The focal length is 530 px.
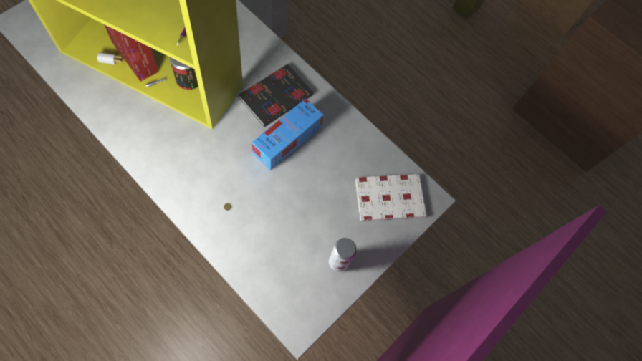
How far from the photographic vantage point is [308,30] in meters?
2.755

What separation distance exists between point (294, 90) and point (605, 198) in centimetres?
178.7

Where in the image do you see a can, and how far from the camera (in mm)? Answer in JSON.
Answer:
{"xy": [342, 254], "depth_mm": 1231}

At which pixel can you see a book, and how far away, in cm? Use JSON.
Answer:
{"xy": [390, 198], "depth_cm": 142.8}

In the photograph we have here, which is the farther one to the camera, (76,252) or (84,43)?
(76,252)

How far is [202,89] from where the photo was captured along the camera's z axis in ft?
4.230

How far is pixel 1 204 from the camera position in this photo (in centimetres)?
225.9

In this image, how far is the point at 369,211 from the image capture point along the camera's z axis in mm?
1407

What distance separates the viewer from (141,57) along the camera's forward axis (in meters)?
1.416

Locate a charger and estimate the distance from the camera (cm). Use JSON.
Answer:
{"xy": [107, 58], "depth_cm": 148.6}

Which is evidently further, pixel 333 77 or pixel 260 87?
pixel 333 77

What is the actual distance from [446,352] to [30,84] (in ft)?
7.498

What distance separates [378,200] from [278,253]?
305 millimetres

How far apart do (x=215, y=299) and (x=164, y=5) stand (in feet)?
4.269

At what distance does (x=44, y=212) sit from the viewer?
7.424 feet

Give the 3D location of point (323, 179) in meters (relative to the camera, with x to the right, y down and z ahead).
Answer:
(0.007, -0.003, 1.446)

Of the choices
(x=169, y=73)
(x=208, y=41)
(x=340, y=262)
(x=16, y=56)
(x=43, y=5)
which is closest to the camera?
(x=208, y=41)

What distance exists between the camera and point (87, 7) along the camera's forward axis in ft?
4.061

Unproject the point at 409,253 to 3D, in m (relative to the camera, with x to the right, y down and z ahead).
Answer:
(0.392, 0.322, 2.339)

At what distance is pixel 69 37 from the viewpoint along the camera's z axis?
59.57 inches
